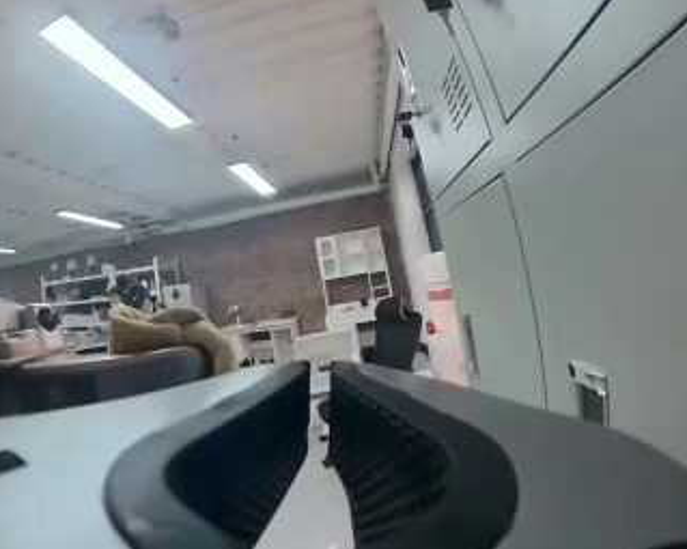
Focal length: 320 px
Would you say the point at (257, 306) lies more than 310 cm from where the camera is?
Yes.
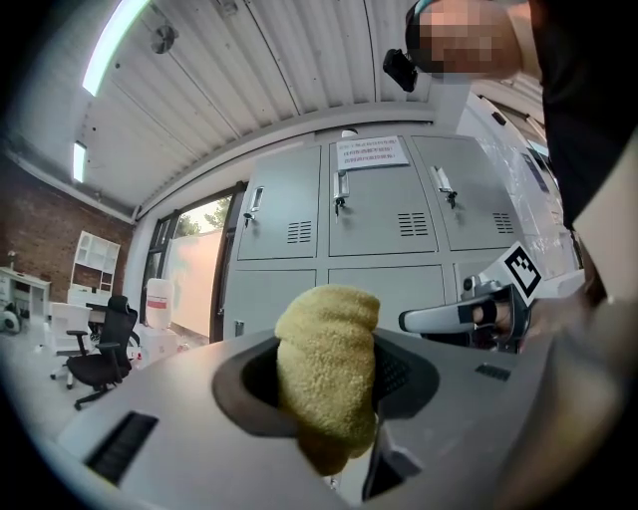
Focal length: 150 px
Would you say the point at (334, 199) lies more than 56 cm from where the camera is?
No.
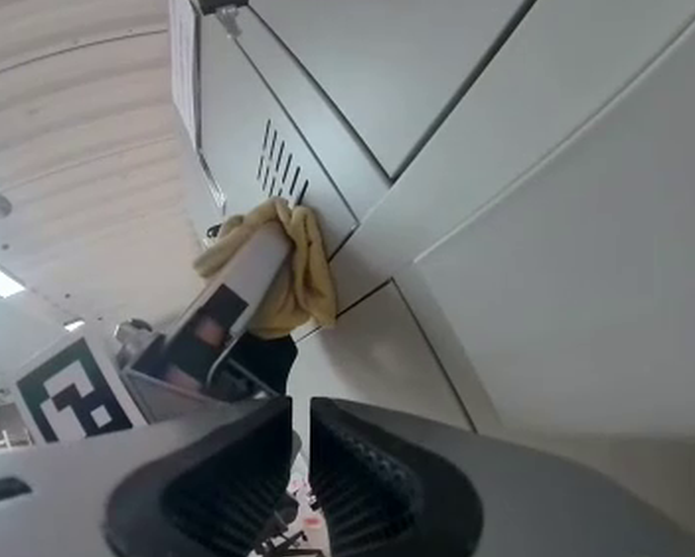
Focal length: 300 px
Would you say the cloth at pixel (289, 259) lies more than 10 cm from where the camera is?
Yes.
